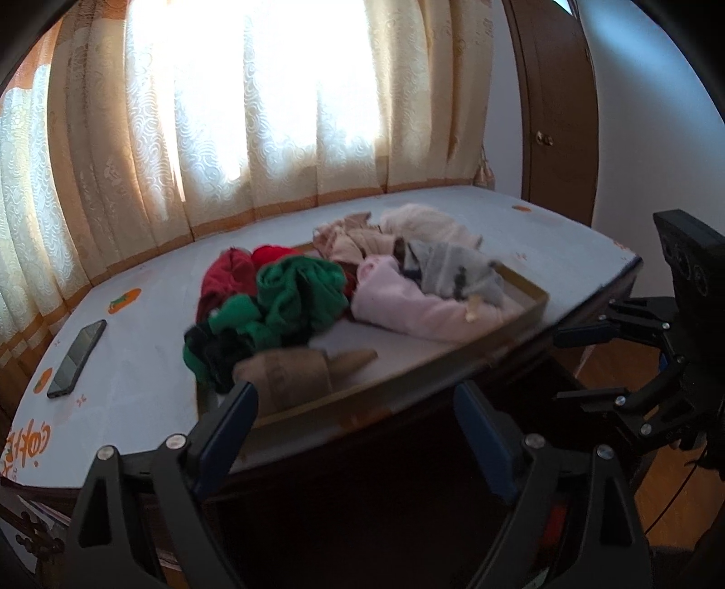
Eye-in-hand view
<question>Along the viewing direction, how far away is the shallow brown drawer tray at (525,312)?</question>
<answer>roughly 19.8 centimeters</answer>
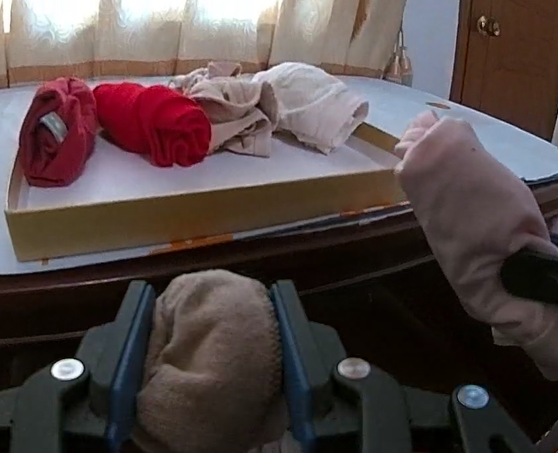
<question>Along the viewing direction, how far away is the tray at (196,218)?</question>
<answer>roughly 21.1 centimeters</answer>
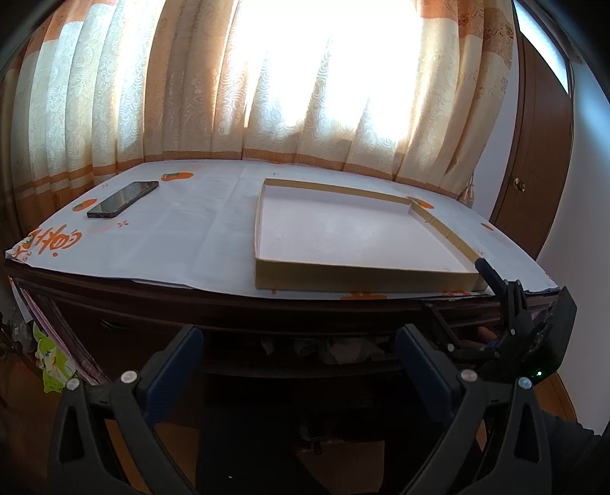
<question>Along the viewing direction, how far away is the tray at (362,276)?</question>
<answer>roughly 17.3 centimeters</answer>
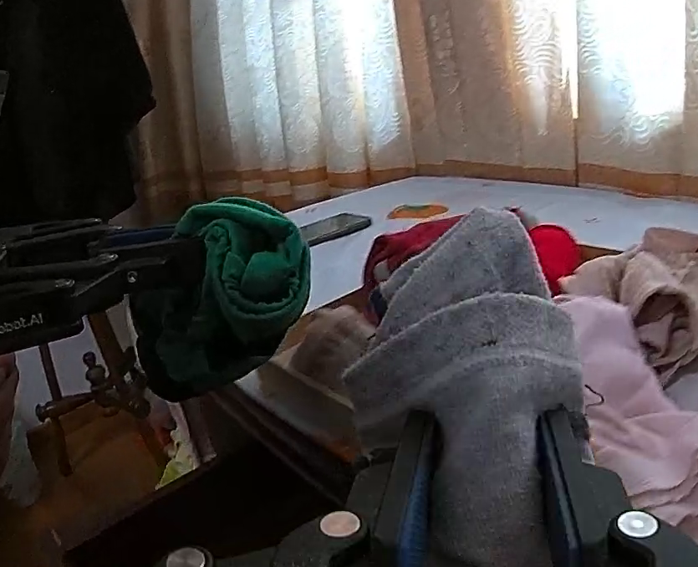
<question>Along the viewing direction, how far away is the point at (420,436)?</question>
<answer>roughly 10.1 centimeters</answer>
